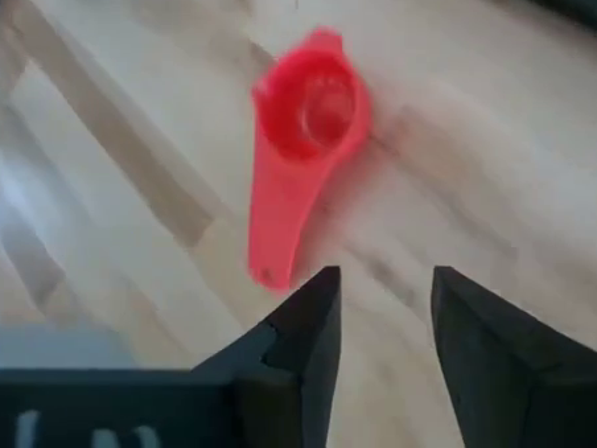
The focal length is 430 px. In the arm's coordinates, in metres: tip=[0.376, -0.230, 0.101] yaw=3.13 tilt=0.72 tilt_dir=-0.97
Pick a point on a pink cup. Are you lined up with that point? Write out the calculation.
Pink cup: pixel (305, 115)
Where the gripper would land if lowered vertically: (472, 294)
Error right in the image ≈ -0.081 m
Error up in the image ≈ 0.098 m
Image right, in the arm's axes = (cos(yaw), sin(yaw)) = (cos(3.13), sin(3.13)) = (-1.000, 0.012)
Image up, in the arm's axes = (-sin(yaw), cos(yaw)) = (-0.012, -1.000)
Move = error right * image right + error up * image up = -0.081 * (-1.000, 0.012) + 0.098 * (-0.012, -1.000) = (0.080, -0.099) m
Target = tip + move = (0.376, -0.230) + (0.080, -0.099) = (0.456, -0.329) m
Distance to move = sqrt(0.080^2 + (-0.099)^2) = 0.127 m
Lined up (within 0.02 m)? 0.127 >= 0.02, so no
